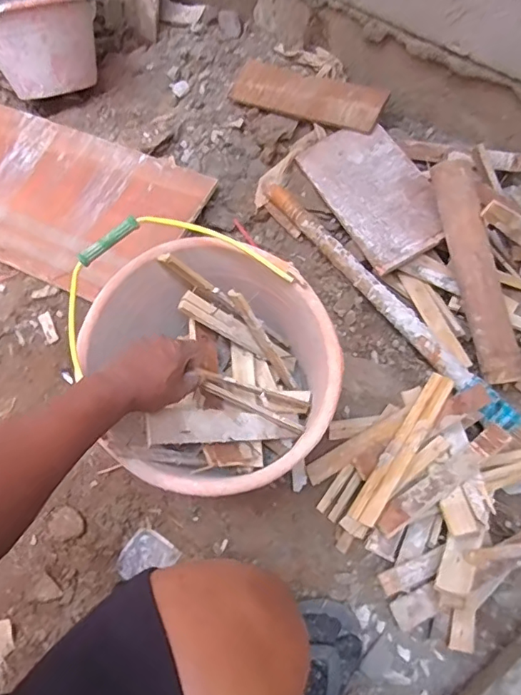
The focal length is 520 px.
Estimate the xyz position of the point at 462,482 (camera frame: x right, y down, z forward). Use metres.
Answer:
(0.260, 0.175, 0.667)

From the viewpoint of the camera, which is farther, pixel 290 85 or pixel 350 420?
pixel 290 85

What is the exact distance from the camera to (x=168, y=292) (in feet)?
2.33

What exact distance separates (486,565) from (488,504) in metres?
0.07

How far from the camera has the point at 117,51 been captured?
129.1 centimetres

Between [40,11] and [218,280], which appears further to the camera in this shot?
[40,11]

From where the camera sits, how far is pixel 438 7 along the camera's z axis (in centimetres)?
84.3

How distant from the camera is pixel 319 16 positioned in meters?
1.05

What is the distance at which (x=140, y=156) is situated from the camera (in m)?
1.01

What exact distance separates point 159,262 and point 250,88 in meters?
0.65

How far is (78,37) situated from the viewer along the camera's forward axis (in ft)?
3.44

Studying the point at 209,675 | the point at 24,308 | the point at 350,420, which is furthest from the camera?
the point at 24,308

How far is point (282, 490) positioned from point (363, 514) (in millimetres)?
126

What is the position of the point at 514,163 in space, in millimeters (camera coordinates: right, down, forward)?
(442, -320, 897)

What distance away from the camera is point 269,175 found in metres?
1.00

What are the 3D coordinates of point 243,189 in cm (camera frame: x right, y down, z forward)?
(-3.3, -31.1, 101.7)

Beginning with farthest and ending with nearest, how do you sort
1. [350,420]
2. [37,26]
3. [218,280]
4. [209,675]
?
[37,26], [350,420], [218,280], [209,675]

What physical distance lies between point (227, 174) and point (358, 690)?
88.1 cm

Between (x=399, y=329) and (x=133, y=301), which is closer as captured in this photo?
(x=133, y=301)

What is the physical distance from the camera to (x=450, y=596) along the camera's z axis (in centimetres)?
60.9

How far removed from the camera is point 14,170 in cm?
101.1

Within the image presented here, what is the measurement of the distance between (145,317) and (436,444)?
43.1 cm

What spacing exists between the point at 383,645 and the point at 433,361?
0.40 meters
